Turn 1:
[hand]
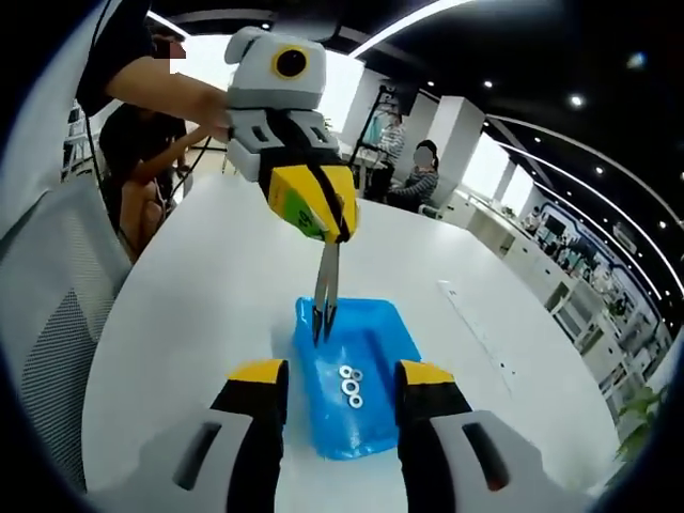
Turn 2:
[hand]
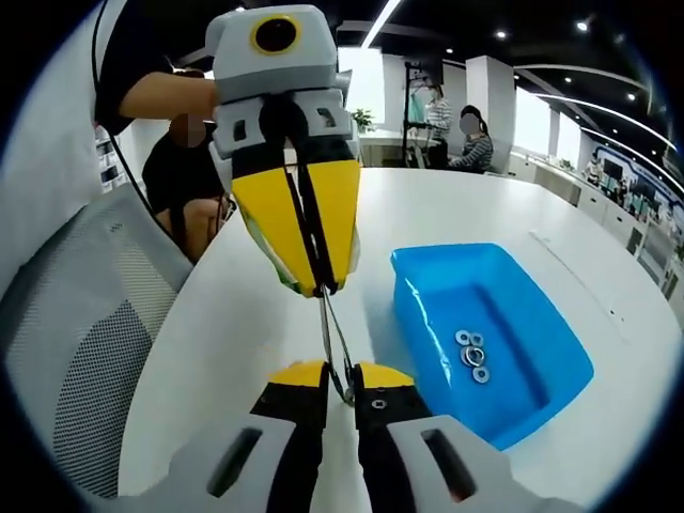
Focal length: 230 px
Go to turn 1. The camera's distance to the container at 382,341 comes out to 27.1 centimetres.
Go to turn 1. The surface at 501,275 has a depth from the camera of 69.0 centimetres.
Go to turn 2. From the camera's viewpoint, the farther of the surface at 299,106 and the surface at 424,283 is the surface at 424,283.
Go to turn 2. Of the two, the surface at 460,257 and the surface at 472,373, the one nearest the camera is the surface at 472,373.
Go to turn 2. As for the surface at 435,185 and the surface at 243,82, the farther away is the surface at 435,185.
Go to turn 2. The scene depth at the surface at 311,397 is 7.2 centimetres.
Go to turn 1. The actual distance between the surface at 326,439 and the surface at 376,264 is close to 35.0 centimetres.
